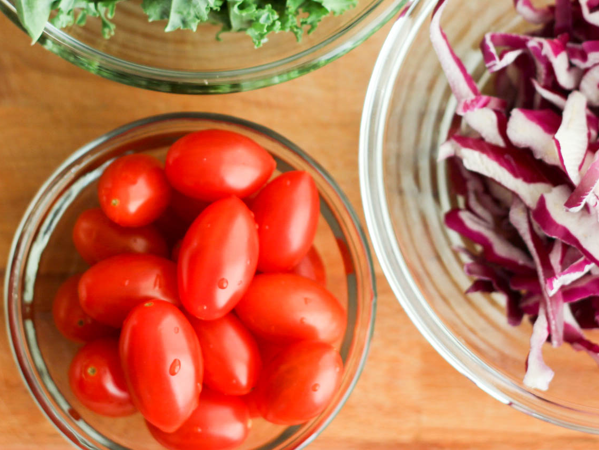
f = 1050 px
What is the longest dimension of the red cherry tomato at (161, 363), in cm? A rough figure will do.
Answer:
3 centimetres.
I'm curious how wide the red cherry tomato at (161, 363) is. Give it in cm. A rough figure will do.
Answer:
2 centimetres.
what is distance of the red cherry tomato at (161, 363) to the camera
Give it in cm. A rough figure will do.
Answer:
26 centimetres.
